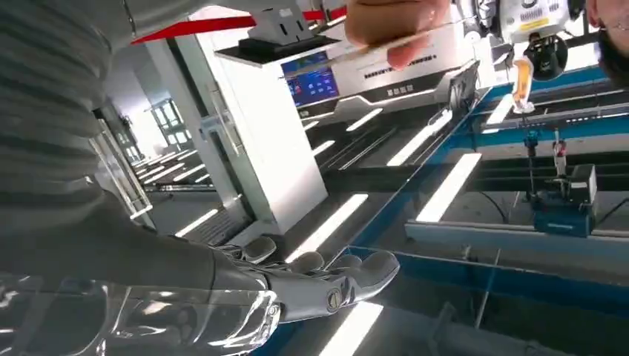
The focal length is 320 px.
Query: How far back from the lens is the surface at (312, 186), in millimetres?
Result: Close to 4147 millimetres.
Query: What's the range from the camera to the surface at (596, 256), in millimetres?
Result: I'd estimate 1851 millimetres.
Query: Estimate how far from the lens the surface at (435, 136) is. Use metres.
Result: About 4.750 metres.
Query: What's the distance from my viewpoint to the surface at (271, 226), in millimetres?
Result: Approximately 3797 millimetres.
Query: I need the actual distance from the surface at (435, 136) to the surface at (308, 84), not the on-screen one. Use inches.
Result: Estimated: 190.4 inches.
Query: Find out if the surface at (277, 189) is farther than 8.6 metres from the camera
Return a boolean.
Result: False
